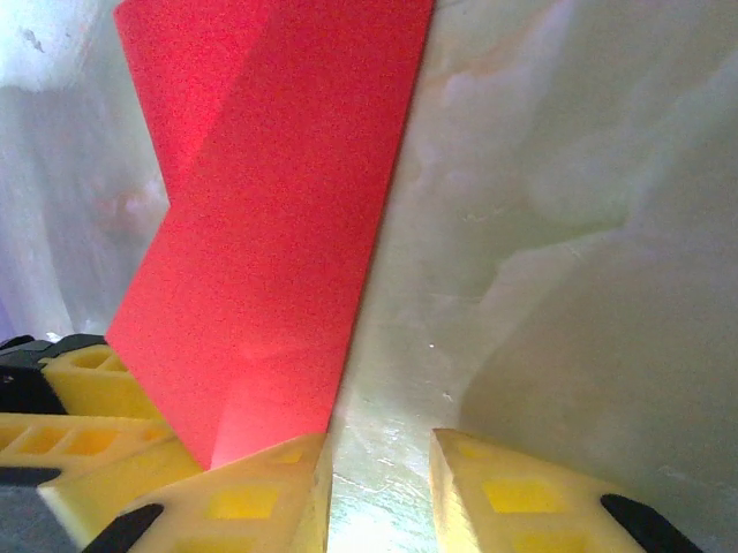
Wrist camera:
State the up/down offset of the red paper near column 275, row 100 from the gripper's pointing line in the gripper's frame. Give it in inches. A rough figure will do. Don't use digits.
Up three inches.

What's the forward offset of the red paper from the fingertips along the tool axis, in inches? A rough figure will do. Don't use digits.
One inch.

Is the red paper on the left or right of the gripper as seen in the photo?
Left.

